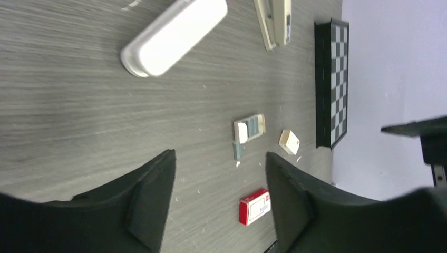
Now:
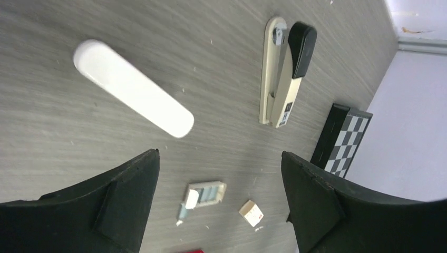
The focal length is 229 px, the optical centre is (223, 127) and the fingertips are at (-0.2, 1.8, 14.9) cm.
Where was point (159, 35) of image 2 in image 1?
out of view
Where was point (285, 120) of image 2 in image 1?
[289, 36]
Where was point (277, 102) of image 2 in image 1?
[276, 20]
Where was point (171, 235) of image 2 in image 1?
[236, 178]
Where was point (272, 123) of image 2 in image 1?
[278, 43]
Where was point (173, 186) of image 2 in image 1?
[222, 126]
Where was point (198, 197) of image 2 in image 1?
[247, 131]
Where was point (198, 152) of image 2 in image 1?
[230, 88]
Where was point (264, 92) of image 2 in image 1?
[261, 17]
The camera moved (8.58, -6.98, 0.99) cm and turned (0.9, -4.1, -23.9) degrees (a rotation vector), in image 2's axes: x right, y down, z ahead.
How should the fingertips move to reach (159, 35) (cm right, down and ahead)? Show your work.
In image 1: out of view, so can't triangulate
Depth by eye ~ 21.8 cm
Right of the camera = (x - centre x) * depth / focal length = (159 - 223) * 21.8 / 229 = -6.1 cm
Down from the camera = (y - centre y) * depth / focal length = (35 - 127) * 21.8 / 229 = -8.8 cm
From the fingertips = (right, down, depth) - fingertips = (-6.1, -8.8, 21.8) - (-0.2, 1.8, 14.9) = (-5.9, -10.6, 6.9) cm
Between the fingers? no
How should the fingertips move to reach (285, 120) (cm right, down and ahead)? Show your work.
In image 1: (289, 36)
Lens distortion: small
With the camera's turn undone = (289, 36) rotated by (-0.9, 4.1, 23.9) degrees = (338, 76)
Disparity in x = 338 - 285 = 53 px
Pixels from centre = 338 - 223 = 115 px
Depth = (focal length * move right - pixels from centre * move ahead) / disparity = (229 * 8.58 - 115 * 0.99) / 53 = (1964.82 - 113.85) / 53 = 1850.97 / 53 = 34.9 cm
Right of the camera = (x - centre x) * depth / focal length = (285 - 223) * 34.9 / 229 = 9.4 cm
Down from the camera = (y - centre y) * depth / focal length = (120 - 127) * 34.9 / 229 = -1.1 cm
From the fingertips = (right, down, depth) - fingertips = (9.4, -1.1, 34.9) - (-0.2, 1.8, 14.9) = (9.6, -2.9, 20.0) cm
Between the fingers? no
